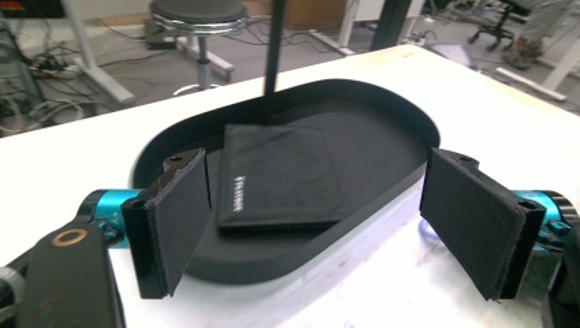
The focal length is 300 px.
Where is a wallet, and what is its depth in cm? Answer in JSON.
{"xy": [281, 175], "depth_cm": 24.3}
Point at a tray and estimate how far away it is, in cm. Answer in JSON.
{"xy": [411, 116], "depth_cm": 33.0}
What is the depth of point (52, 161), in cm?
24.1
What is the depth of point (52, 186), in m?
0.223
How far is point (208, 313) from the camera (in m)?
0.173
